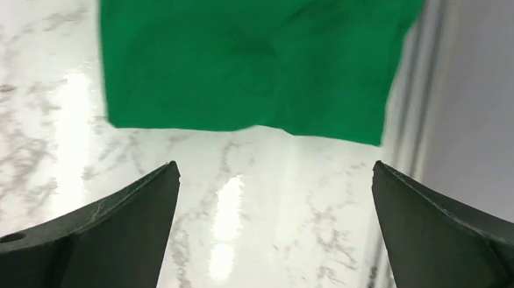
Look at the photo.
left or right the folded green t-shirt seen at (253, 20) = left
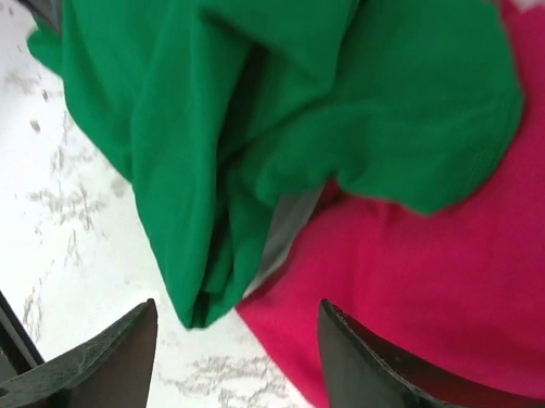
left or right the magenta-red t-shirt seen at (440, 277) = right
